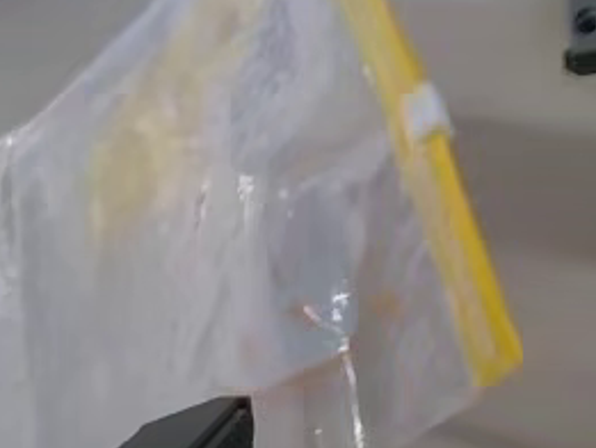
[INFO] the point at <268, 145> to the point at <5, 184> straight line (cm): 10.6
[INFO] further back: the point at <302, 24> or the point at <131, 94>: point at <131, 94>
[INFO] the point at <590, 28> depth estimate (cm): 21.3
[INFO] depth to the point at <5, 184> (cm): 26.4
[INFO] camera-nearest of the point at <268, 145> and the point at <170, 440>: point at <170, 440>
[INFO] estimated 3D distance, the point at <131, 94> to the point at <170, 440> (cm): 16.9
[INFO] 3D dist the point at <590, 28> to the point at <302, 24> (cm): 6.7
